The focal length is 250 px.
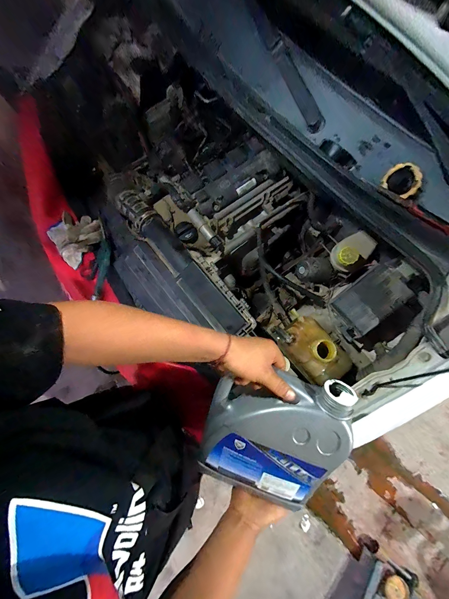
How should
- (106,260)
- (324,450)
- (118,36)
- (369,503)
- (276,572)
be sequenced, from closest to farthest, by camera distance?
(324,450), (106,260), (118,36), (276,572), (369,503)

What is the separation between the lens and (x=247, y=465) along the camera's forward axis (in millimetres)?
428

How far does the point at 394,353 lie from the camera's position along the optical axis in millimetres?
565

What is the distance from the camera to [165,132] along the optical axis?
34.85 inches

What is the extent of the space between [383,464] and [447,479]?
0.321 meters

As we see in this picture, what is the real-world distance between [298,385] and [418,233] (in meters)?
0.441

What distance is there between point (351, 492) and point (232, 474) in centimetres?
124.5

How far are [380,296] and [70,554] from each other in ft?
2.007

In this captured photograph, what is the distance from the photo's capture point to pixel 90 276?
26.94 inches

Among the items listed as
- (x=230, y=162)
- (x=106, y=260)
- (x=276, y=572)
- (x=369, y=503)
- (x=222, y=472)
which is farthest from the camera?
(x=369, y=503)

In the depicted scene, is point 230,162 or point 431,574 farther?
point 431,574

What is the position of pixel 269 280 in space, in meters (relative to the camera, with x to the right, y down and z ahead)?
(0.194, -0.084, 1.064)

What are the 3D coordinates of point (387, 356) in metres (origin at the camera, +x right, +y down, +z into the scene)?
(0.379, 0.133, 0.569)

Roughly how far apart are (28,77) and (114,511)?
111.3cm

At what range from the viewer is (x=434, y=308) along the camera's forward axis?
46.2cm

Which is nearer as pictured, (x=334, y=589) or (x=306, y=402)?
(x=306, y=402)

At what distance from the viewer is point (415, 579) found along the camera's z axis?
45.33 inches

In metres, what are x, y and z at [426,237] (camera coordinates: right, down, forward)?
(0.432, -0.132, 0.524)

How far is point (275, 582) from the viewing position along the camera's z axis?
113.2 centimetres

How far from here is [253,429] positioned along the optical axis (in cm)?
40.2

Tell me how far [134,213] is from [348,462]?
1549mm

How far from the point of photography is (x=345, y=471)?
50.50 inches

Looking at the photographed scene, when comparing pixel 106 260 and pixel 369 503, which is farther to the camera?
pixel 369 503
